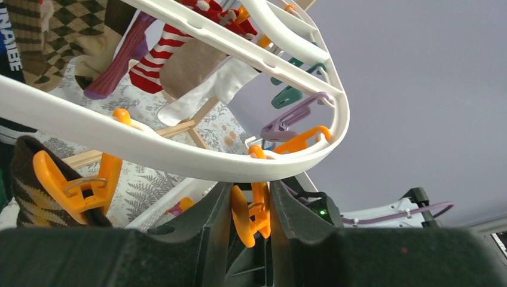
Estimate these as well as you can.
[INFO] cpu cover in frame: No
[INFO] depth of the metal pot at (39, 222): No metal pot visible
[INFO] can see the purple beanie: No
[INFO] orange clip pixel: (242, 222)
